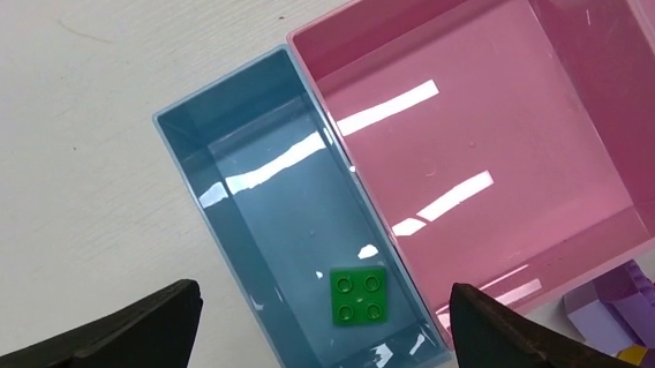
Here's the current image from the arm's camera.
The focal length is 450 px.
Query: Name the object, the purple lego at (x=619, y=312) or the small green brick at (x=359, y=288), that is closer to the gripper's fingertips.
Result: small green brick
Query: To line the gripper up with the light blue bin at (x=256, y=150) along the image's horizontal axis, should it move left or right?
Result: left
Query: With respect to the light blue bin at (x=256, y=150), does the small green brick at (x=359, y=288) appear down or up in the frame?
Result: down
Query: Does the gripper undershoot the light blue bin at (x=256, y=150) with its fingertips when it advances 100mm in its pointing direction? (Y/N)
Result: Y
